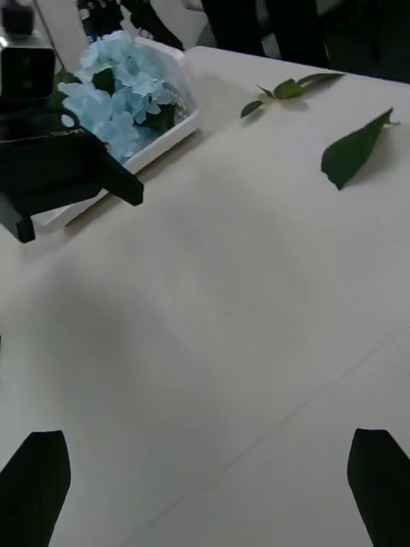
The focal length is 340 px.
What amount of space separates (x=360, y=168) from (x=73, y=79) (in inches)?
18.98

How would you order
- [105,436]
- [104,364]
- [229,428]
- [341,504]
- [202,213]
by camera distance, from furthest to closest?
[202,213]
[104,364]
[105,436]
[229,428]
[341,504]

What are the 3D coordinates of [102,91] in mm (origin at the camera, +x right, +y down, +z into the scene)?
(-155, -287, 523)

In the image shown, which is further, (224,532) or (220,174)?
(220,174)

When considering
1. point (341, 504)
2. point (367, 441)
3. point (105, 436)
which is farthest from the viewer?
point (105, 436)

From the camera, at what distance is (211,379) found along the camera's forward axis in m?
0.310

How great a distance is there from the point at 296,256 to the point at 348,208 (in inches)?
3.04

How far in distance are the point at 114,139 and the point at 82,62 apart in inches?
6.55

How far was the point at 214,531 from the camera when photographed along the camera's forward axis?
0.790 ft

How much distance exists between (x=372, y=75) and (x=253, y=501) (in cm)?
200.1

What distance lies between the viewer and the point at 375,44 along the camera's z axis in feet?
5.649

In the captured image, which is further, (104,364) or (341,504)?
(104,364)

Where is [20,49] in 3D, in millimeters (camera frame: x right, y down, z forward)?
(-142, -178, 261)

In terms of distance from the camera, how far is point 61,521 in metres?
0.295

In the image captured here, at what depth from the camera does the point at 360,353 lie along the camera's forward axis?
0.266m

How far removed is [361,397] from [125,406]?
0.217 m

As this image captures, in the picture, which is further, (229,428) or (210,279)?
(210,279)

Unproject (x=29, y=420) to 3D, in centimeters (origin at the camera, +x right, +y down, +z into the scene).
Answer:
(-19.5, 16.7, 37.9)

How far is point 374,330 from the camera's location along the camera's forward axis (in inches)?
10.68

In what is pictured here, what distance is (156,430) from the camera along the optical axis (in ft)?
1.002

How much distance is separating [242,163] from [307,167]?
0.101 meters

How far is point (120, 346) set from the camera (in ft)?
1.259

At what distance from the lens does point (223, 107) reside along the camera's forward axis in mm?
602
